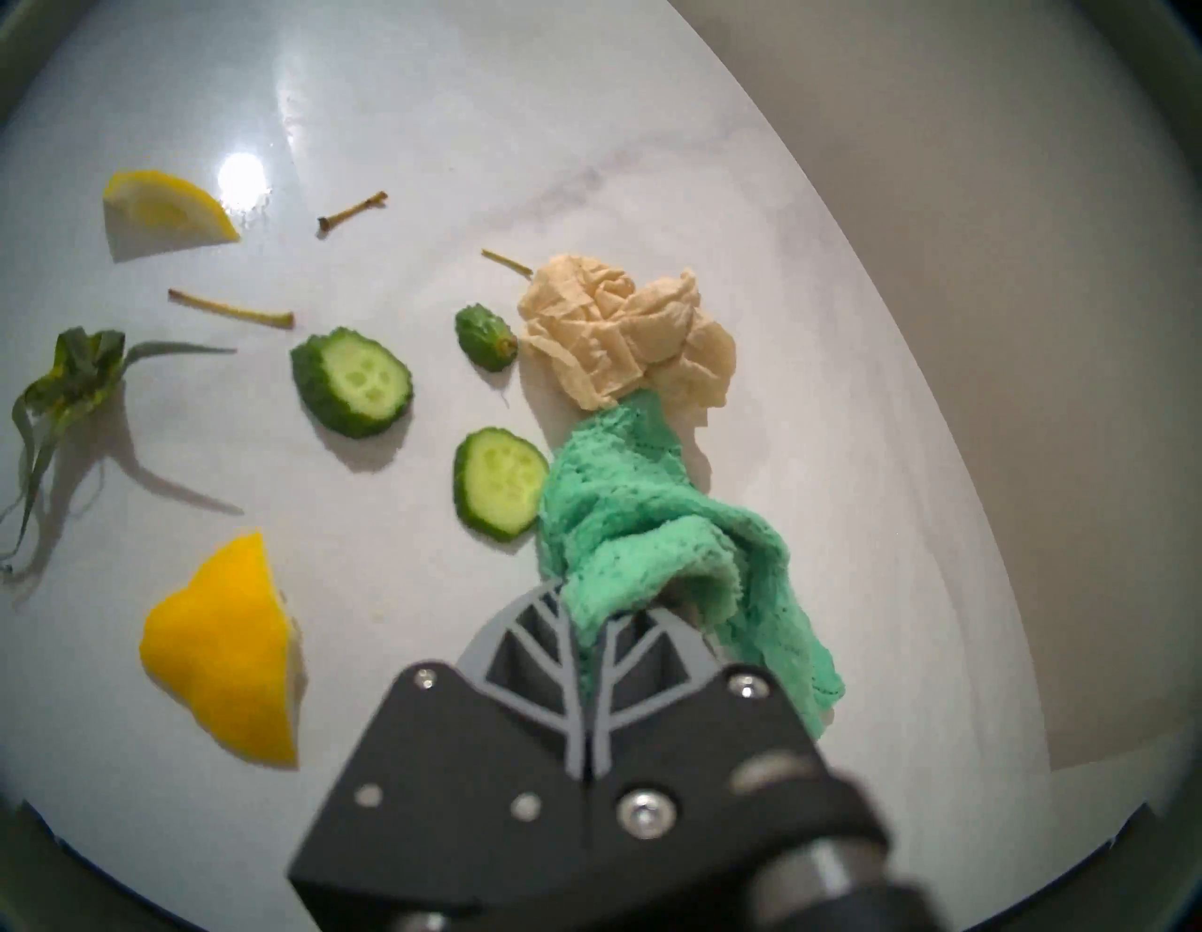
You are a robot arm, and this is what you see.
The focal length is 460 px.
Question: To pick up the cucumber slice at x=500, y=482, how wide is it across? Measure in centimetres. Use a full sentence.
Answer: To grasp the cucumber slice at x=500, y=482, the gripper must open about 2.5 centimetres.

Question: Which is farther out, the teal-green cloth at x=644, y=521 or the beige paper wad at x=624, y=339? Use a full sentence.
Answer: Of the teal-green cloth at x=644, y=521 and the beige paper wad at x=624, y=339, the camera is farther from the beige paper wad.

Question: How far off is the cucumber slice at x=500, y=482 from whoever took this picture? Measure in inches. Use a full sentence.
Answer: Seen from the camera, the cucumber slice at x=500, y=482 lies at a depth of 4.7 inches.

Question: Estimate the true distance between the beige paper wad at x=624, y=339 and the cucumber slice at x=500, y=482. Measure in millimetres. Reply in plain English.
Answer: Straight-line distance, the beige paper wad at x=624, y=339 to the cucumber slice at x=500, y=482: 58 millimetres.

